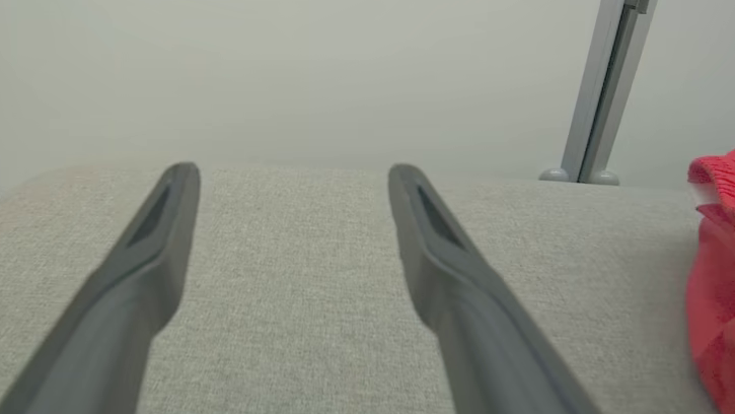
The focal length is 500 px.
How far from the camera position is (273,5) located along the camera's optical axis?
25.52 inches

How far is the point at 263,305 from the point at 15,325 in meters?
0.145

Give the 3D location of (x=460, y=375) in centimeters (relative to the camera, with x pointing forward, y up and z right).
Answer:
(7.6, -2.4, 1.3)

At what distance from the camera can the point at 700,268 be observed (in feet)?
1.036

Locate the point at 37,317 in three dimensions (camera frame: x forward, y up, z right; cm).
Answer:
(27.8, -6.7, -19.5)

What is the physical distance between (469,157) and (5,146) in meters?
0.783

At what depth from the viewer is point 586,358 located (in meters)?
0.279

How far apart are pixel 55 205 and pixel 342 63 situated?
42.5cm

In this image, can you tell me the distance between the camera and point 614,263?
0.352 m

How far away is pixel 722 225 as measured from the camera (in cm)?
29.5

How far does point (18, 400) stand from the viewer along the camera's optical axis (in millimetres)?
56

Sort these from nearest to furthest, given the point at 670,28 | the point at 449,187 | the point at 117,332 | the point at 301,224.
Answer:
1. the point at 117,332
2. the point at 301,224
3. the point at 449,187
4. the point at 670,28

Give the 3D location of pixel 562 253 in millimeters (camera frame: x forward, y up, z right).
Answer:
(359, -31, 131)

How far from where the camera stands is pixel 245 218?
1.237 feet

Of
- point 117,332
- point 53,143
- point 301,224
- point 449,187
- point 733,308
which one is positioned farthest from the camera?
point 53,143

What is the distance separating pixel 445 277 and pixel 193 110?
0.730 m

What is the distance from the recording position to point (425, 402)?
251mm

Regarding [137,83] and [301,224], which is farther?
[137,83]

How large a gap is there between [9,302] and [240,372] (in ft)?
0.531

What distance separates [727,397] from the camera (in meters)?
0.249

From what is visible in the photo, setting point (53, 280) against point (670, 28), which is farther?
point (670, 28)

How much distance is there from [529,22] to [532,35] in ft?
0.056
